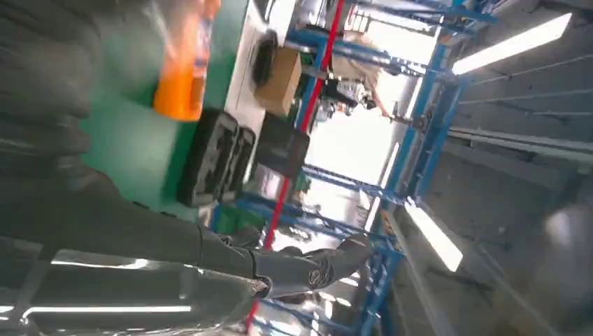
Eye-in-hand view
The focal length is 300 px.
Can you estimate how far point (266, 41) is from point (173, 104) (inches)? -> 21.7 in
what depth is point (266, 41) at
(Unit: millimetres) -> 950 mm
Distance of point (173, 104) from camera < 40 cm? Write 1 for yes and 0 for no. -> 0
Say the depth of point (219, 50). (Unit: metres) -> 0.699 m
